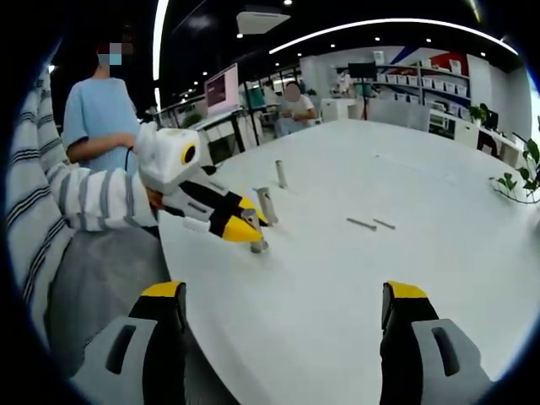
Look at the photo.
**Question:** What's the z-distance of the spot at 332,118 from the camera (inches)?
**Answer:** 119.9 in

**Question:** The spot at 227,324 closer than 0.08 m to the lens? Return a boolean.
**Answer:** False

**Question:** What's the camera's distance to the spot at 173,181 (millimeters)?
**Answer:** 176 mm

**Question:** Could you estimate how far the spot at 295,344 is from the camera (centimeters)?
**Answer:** 14.0 cm

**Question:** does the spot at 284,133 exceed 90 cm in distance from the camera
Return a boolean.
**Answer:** True

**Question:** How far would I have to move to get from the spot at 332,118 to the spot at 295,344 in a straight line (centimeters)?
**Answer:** 356.8 cm

